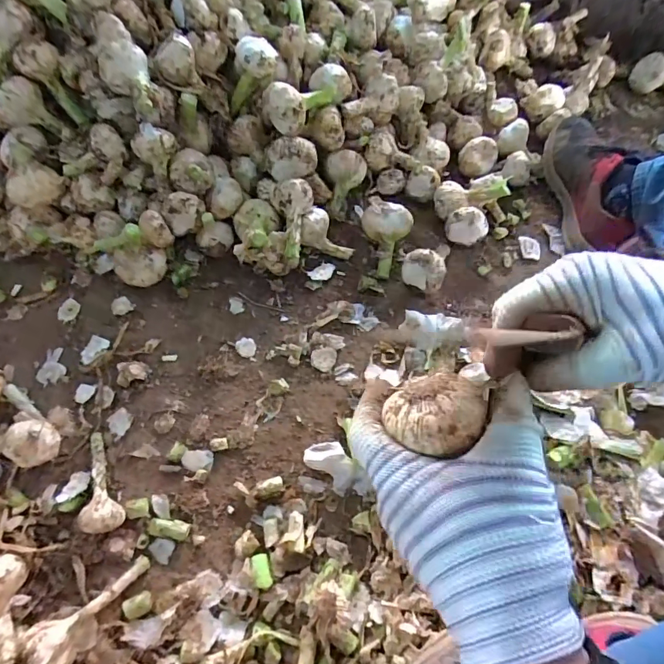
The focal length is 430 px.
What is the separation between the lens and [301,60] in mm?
597

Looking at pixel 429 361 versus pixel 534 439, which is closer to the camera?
pixel 534 439

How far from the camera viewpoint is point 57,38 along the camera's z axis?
49.4 centimetres

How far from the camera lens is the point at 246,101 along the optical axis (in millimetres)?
588

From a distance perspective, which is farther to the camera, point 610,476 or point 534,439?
point 610,476

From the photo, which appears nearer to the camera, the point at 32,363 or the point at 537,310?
the point at 537,310

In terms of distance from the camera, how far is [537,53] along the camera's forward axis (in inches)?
32.28

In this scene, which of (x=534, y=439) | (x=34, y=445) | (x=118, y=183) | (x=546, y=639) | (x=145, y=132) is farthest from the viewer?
(x=118, y=183)

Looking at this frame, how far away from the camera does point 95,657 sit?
0.393m

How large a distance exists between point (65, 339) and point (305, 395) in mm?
309

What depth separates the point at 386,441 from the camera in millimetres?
220

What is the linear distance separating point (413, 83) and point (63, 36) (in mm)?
458

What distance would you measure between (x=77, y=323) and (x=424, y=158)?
53.0cm

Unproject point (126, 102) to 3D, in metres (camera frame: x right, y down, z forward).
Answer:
(-0.249, -0.279, 0.522)

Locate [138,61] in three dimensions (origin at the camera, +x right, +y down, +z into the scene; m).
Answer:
(-0.224, -0.313, 0.497)

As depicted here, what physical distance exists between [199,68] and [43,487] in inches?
21.13

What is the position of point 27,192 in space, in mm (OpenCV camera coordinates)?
(-368, -169, 519)

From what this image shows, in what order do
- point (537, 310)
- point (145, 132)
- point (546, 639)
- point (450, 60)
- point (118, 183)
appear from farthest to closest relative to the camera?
point (450, 60) → point (118, 183) → point (145, 132) → point (537, 310) → point (546, 639)

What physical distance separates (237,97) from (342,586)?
627 mm

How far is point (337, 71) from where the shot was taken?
57.2 centimetres

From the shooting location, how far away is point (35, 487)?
46.1 centimetres

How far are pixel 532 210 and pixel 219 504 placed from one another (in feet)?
2.007

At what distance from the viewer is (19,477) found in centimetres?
46.0
